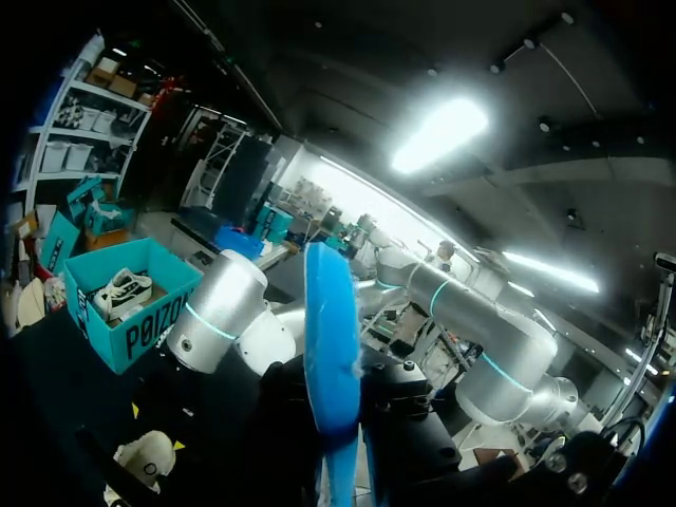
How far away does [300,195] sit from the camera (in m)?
3.819

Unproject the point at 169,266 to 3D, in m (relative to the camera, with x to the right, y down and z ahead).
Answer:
(-0.580, 0.051, 0.607)

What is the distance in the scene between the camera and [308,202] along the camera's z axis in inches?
150.62

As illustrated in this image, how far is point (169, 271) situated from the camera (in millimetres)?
609

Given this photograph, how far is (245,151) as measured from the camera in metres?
1.554

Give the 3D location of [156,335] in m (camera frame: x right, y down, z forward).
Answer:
(-0.517, 0.237, 0.445)

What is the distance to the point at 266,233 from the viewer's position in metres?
1.709

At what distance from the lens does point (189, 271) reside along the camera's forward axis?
0.612 m

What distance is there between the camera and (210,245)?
3.775 ft

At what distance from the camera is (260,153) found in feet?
5.090

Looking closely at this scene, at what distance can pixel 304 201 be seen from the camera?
3.823 meters
